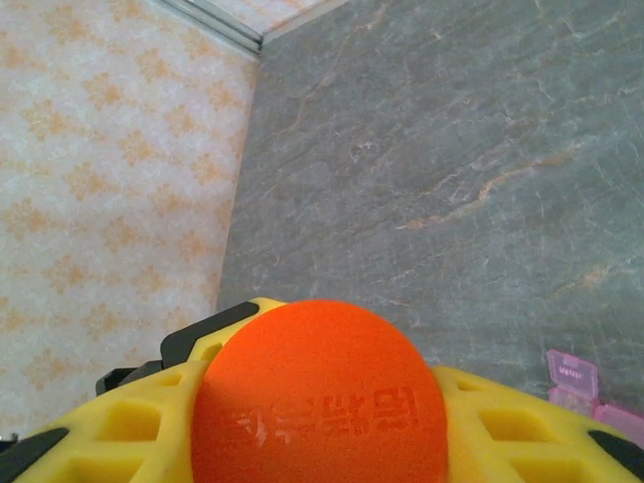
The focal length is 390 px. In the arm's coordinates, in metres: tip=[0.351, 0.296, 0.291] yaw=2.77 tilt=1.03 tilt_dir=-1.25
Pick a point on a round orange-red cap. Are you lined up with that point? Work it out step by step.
Round orange-red cap: at (318, 392)
Spot straight below the gripper: (612, 358)
Offset right in the image ≈ 0.016 m (measured parallel to the ground, though from here the point appears left of the landing spot)
Offset up in the image ≈ 0.002 m
Image right, in the arm's axes = (cos(yaw), sin(yaw)) = (cos(2.77), sin(2.77)) = (-0.932, 0.363)
Image up, in the arm's axes = (-sin(yaw), cos(yaw)) = (-0.363, -0.932)
Move = offset right * image right + offset up * image up = 0.016 * (-0.932, 0.363) + 0.002 * (-0.363, -0.932) = (-0.016, 0.004) m
Target = tip + move = (0.351, 0.296) + (-0.016, 0.004) = (0.335, 0.300) m
Distance to move = sqrt((-0.016)^2 + 0.004^2) = 0.016 m
Lined up (within 0.02 m)? 0.016 < 0.02, so yes
